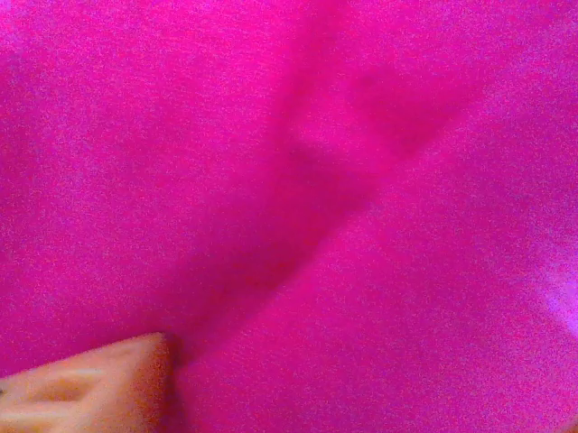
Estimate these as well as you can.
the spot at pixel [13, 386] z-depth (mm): 66
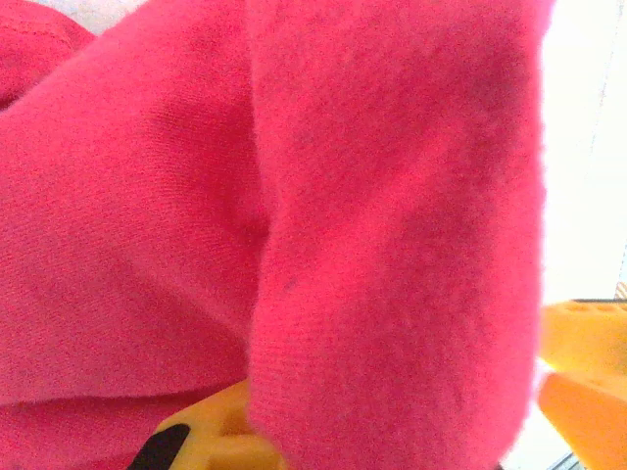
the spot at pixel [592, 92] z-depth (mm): 423
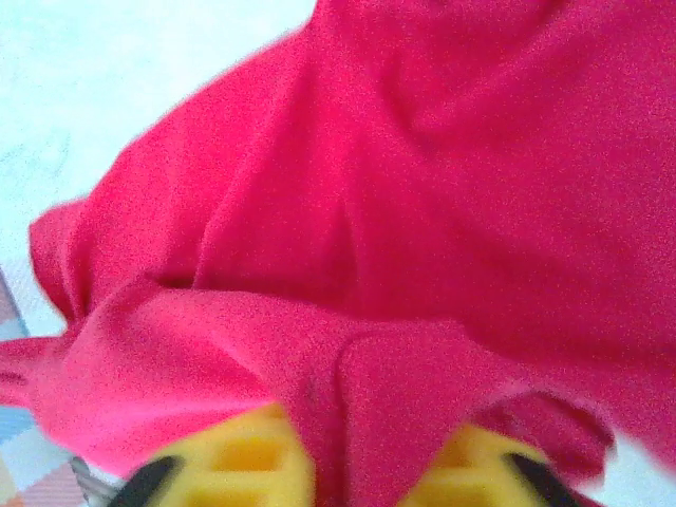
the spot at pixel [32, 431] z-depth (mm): 664
